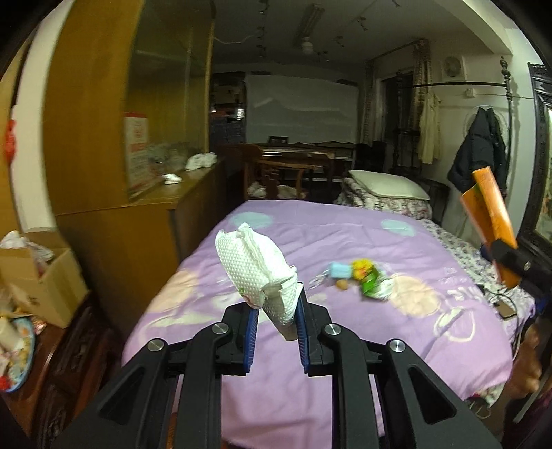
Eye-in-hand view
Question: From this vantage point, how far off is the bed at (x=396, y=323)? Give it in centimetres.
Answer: 36.2

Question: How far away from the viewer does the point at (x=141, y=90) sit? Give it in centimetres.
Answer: 45.6

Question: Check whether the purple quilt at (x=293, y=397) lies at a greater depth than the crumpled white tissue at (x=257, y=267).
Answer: Yep

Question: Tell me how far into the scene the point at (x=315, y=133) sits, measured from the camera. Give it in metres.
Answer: 3.204

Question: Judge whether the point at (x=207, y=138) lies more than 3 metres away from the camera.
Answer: Nope

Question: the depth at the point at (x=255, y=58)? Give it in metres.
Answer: 2.612

